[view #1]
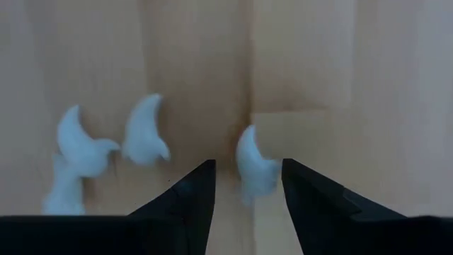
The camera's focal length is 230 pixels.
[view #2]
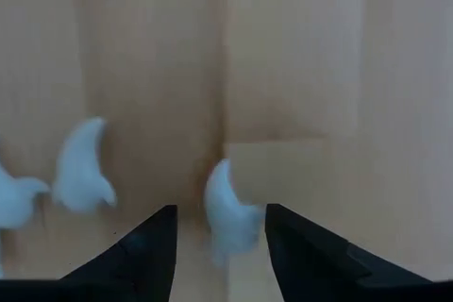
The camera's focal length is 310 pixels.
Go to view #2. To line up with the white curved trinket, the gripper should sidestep left.
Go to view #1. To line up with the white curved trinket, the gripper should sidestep left.
